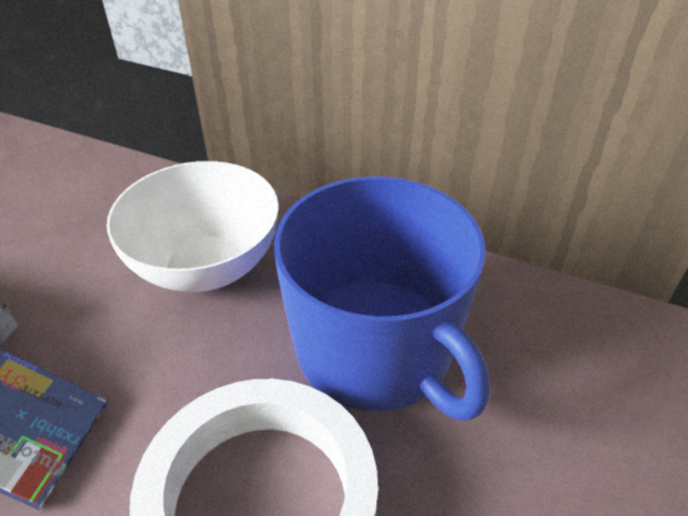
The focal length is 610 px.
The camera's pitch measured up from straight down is 46°.
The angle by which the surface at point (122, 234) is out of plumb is 20°.
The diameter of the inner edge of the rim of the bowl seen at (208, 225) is 94mm.
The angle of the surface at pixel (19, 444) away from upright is 66°.
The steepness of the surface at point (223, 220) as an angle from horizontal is 45°.
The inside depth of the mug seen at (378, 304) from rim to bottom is 72mm.
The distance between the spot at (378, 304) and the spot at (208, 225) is 127mm.
